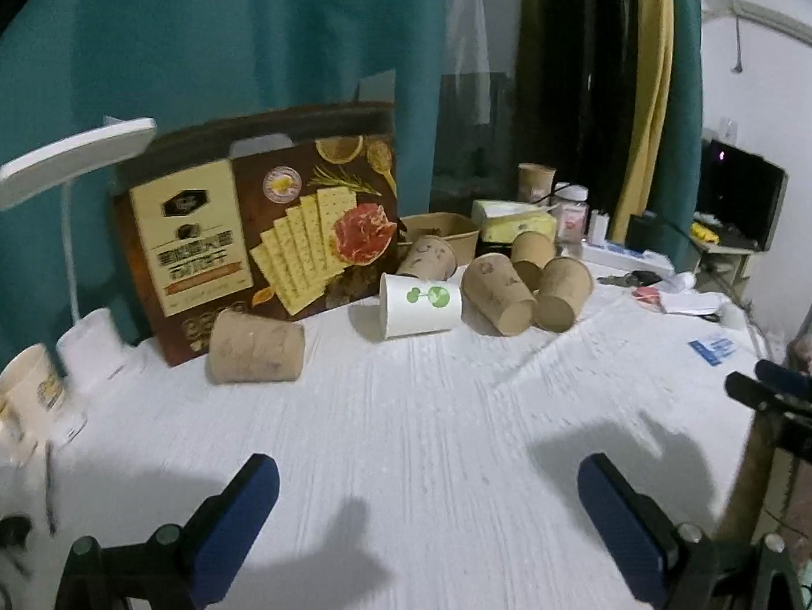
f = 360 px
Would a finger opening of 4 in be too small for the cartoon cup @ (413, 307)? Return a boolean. false
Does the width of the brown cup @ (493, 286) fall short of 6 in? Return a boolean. true
